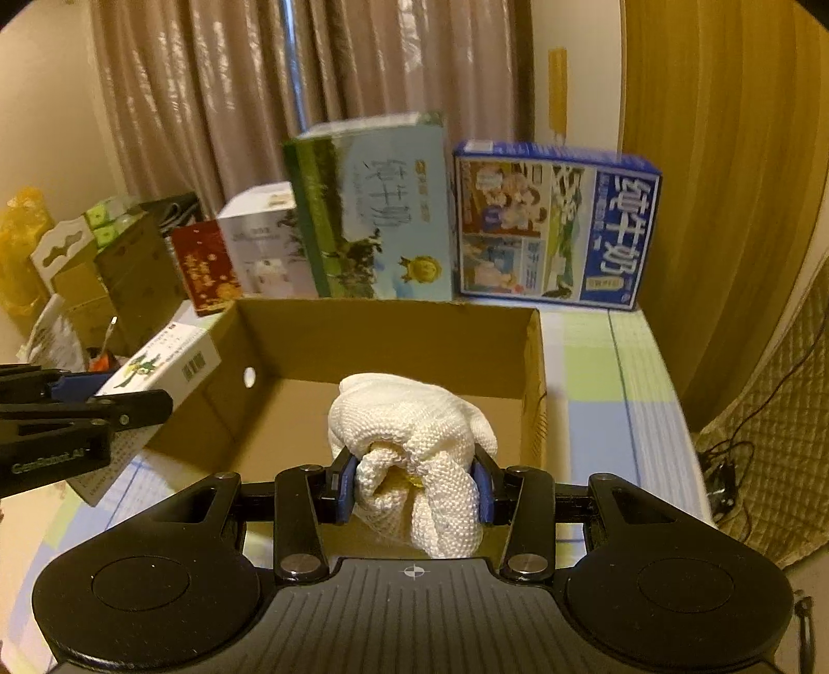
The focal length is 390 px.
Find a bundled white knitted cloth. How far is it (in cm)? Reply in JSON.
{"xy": [410, 440], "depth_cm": 11.6}
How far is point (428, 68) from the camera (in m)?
1.03
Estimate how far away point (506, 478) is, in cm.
9.8
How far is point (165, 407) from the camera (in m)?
0.17
